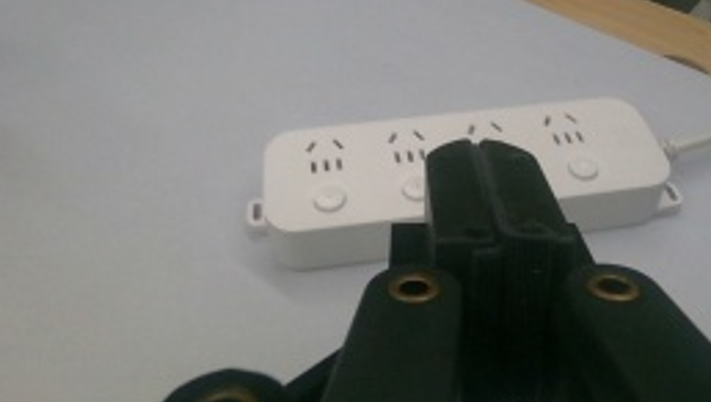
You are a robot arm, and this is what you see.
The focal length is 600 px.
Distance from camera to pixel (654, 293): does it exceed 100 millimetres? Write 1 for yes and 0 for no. 0
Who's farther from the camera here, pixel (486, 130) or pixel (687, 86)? pixel (687, 86)
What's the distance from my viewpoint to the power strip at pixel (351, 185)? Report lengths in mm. 292
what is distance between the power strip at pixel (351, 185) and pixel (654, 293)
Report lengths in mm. 228
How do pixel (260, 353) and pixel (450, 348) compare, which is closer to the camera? pixel (450, 348)
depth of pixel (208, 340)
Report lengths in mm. 278
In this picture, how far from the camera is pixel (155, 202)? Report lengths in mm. 332
